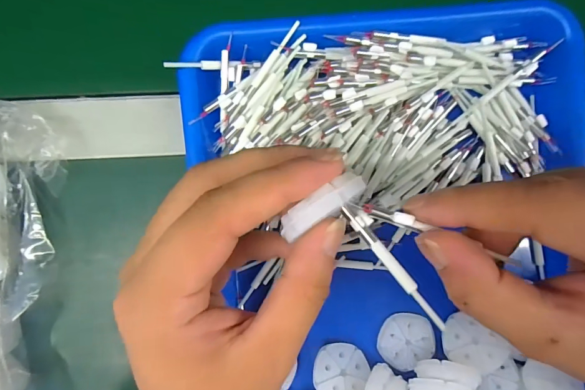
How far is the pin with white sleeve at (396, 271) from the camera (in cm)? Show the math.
Edge pixels: (346, 205), (444, 328)
True span ~ 6.4 cm
Span in the image = sqrt((444 - 346)**2 + (328 - 205)**2) = 157 px
Focal length ~ 370 px
Distance from the camera = focal length * true span / span in the image = 370 * 6.4 / 157 = 15.1 cm
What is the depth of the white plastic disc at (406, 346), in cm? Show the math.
Edge pixels: (406, 312), (406, 372)
True span ~ 4.1 cm
Span in the image = 372 - 312 = 60 px
Distance from the camera = focal length * true span / span in the image = 370 * 4.1 / 60 = 25.3 cm
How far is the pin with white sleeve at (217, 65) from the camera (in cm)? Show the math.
Edge pixels: (163, 65), (260, 65)
True span ~ 5.9 cm
Span in the image = 260 - 163 = 97 px
Distance from the camera = focal length * true span / span in the image = 370 * 5.9 / 97 = 22.5 cm
